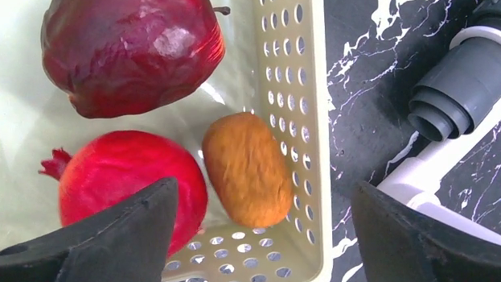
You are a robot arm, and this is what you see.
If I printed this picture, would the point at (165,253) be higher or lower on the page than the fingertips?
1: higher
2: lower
2
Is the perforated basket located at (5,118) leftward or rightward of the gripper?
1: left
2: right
1
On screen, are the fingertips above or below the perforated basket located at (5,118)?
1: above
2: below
2
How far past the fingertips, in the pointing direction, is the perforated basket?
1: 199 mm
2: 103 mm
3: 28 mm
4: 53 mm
4
